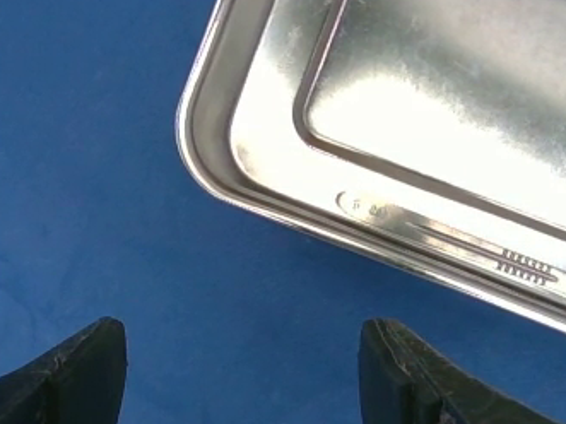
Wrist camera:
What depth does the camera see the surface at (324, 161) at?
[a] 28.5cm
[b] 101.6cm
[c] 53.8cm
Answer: [a]
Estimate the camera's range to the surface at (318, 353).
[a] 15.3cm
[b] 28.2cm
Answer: [b]
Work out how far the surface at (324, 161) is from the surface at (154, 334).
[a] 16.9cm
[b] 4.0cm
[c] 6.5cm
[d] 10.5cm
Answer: [d]
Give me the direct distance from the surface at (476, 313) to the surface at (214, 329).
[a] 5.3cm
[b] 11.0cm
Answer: [b]
